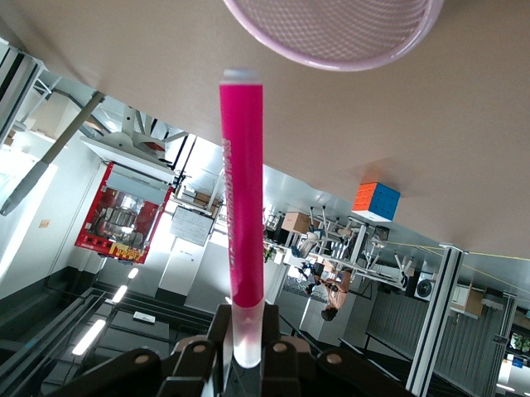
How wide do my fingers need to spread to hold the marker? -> 1.3 centimetres
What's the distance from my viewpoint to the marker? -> 11.7 centimetres
